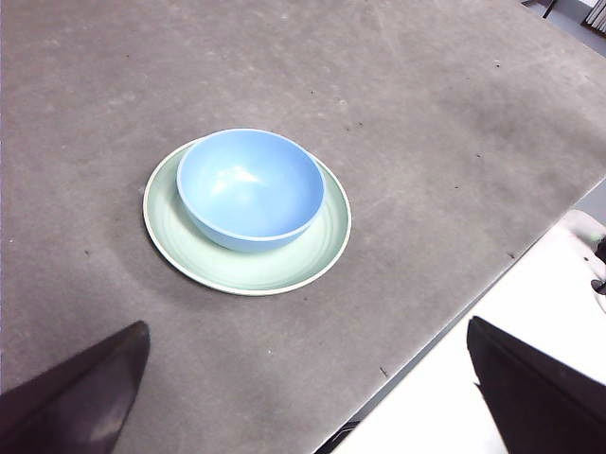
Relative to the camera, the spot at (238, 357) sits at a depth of 35.4 centimeters.
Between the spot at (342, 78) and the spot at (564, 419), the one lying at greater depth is the spot at (342, 78).
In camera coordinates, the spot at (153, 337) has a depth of 34.9 centimeters.
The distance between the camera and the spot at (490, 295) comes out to 44.5 centimeters.
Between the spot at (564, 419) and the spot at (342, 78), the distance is 59.5 centimeters.
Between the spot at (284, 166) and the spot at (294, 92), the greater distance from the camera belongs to the spot at (294, 92).
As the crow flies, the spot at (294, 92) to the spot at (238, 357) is 36.6 centimeters.
